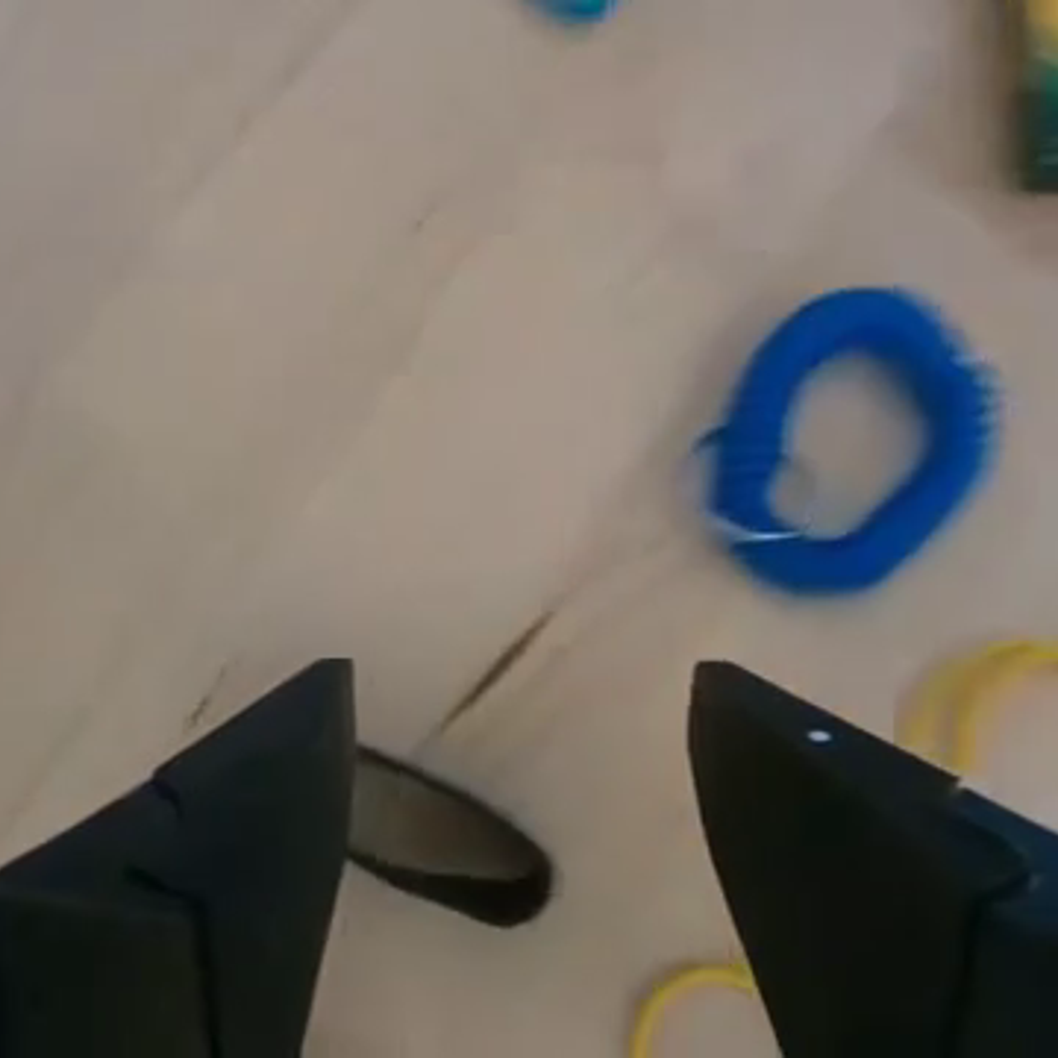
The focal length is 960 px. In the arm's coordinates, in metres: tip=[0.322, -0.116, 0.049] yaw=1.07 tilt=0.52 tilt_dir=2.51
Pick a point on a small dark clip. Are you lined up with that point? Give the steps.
Small dark clip: pixel (439, 839)
Where the gripper would land: (469, 702)
Offset right in the image ≈ -0.005 m
Offset up in the image ≈ -0.023 m
Image right, in the arm's axes = (cos(yaw), sin(yaw)) = (cos(1.07), sin(1.07)) = (0.480, 0.877)
Image up, in the arm's axes = (-sin(yaw), cos(yaw)) = (-0.877, 0.480)
Move = offset right × image right + offset up × image up = -0.005 × (0.480, 0.877) + (-0.023) × (-0.877, 0.480) = (0.018, -0.015) m
New position = tip + move = (0.322, -0.116) + (0.018, -0.015) = (0.340, -0.131) m
Distance to move = √(0.018² + (-0.015)²) = 0.023 m
Lined up (within 0.02 m)? 0.023 ≥ 0.02, so no
